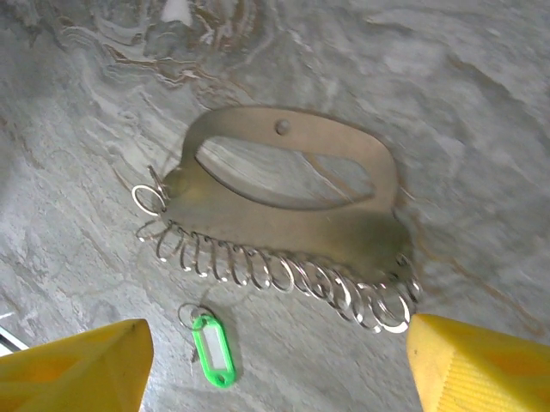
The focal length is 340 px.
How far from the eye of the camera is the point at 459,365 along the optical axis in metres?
0.069

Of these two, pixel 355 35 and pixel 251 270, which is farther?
pixel 251 270

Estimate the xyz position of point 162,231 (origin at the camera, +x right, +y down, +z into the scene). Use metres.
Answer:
(-0.073, 0.016, 0.215)

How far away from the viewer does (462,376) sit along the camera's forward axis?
2.66 inches

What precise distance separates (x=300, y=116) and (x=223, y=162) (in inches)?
2.03

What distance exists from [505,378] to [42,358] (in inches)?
3.64

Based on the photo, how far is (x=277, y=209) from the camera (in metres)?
0.181

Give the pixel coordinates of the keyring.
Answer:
[284,219]

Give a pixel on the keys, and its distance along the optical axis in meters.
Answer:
(212, 348), 0.210 meters

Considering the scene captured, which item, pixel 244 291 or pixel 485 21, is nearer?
pixel 485 21

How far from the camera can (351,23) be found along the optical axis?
15.4cm

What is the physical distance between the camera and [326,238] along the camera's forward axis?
17.2 centimetres

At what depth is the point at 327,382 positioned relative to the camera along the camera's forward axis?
18.4 cm

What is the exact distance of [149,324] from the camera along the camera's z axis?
0.765 feet

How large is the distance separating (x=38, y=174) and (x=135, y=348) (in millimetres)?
240

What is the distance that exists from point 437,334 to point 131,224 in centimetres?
20.4

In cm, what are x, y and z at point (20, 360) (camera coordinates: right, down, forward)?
(-5.4, 3.2, 7.0)

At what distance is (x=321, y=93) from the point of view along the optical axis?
16.4 centimetres

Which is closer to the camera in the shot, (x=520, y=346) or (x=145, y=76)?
(x=520, y=346)
